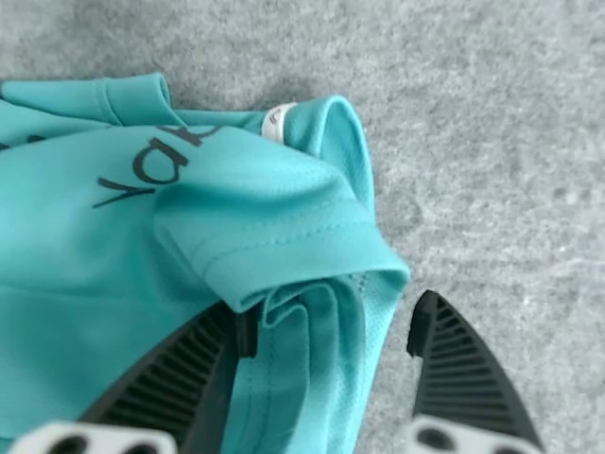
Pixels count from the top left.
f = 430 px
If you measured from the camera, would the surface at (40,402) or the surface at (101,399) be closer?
surface at (101,399)
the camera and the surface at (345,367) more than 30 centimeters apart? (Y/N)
N
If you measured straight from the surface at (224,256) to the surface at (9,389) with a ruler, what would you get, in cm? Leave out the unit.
8.6
